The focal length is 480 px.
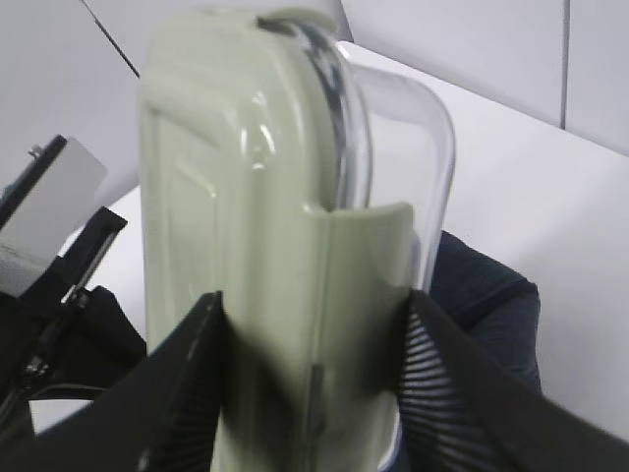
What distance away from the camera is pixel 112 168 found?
734mm

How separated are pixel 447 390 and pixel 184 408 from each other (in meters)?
0.040

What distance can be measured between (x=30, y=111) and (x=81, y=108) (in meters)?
0.060

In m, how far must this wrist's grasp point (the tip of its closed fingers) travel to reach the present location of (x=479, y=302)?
0.144

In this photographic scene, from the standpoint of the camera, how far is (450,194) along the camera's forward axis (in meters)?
0.528

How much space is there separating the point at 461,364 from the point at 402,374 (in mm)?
23

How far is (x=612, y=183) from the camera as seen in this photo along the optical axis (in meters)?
0.464

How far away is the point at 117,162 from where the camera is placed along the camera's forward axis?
732 mm

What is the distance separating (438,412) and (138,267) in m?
0.605

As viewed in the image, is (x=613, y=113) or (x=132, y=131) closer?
(x=613, y=113)

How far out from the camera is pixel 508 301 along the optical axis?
24.6 centimetres

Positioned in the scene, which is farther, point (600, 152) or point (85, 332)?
point (600, 152)

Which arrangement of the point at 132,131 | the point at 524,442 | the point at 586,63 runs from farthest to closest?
the point at 132,131 → the point at 586,63 → the point at 524,442

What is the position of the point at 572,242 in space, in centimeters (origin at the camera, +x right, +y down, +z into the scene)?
(23.3, 2.2, 44.3)

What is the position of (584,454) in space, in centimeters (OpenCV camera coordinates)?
(3.1, 2.8, 5.7)

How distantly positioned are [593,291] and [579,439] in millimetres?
401

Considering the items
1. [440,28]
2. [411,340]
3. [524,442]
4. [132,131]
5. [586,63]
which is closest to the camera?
[524,442]

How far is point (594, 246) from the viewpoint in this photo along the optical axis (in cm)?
43.3

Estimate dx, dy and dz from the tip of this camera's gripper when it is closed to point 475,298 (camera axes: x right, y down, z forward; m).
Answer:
(0.079, 0.014, 0.118)

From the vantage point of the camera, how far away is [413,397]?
9.5 cm

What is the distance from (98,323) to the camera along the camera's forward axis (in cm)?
28.2

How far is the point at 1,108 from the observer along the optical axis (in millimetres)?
608

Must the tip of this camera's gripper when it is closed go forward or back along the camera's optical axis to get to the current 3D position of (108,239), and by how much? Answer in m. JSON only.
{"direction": "forward", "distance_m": 0.185}

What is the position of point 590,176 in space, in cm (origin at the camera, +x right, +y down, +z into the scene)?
(26.8, -4.1, 47.7)

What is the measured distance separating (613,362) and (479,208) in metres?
0.188

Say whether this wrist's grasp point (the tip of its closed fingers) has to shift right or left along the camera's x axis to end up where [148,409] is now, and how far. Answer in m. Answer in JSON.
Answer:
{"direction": "left", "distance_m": 0.023}

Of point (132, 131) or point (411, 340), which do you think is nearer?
point (411, 340)
